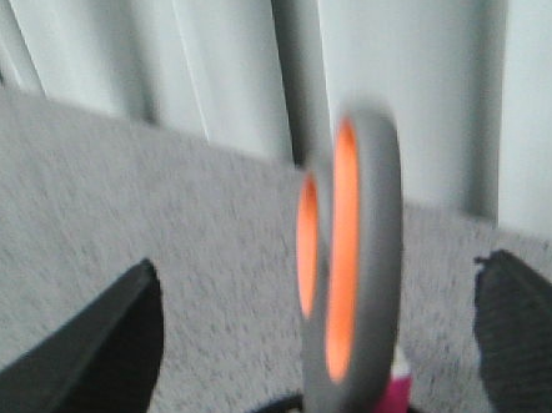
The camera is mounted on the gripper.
Operator: How far is it from the fingertips to the scissors (millimeters)?
Robot: About 38 millimetres.
